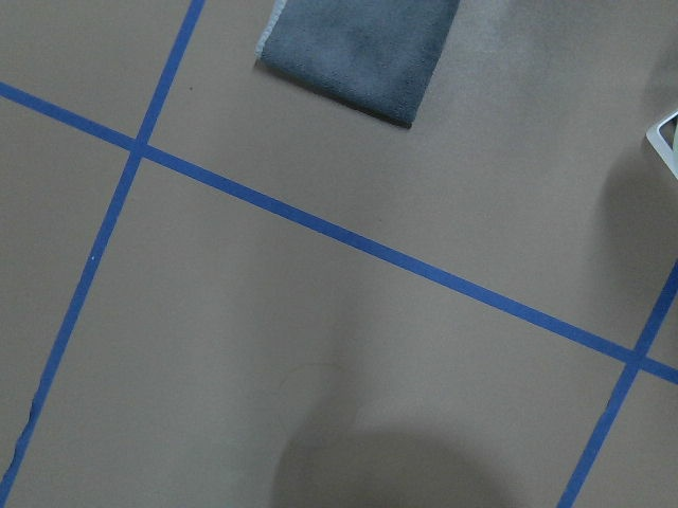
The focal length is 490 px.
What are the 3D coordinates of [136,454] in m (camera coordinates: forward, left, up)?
(0.387, 0.161, -0.160)

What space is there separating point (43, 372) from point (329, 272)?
0.244 metres

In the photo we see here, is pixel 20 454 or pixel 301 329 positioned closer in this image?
pixel 301 329

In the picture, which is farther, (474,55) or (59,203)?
(59,203)

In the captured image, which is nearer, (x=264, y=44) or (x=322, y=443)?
(x=264, y=44)

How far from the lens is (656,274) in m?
0.346

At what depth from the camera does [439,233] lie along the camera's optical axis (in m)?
0.358

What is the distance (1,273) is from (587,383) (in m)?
0.457

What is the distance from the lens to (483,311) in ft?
1.175

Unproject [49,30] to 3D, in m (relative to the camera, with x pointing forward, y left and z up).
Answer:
(0.377, 0.225, 0.172)

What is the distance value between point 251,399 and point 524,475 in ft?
0.693

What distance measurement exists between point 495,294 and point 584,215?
84 mm

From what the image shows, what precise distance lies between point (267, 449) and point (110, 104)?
0.291m

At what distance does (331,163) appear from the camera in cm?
36.3

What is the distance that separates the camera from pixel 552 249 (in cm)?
35.2

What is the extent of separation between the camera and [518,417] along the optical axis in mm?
359

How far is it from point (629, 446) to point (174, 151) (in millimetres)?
400

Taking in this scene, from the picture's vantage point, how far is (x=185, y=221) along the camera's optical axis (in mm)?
374

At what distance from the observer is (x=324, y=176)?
36.3 centimetres

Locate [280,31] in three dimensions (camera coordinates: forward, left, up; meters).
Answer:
(0.346, 0.042, 0.157)

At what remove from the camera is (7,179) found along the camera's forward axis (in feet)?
1.263
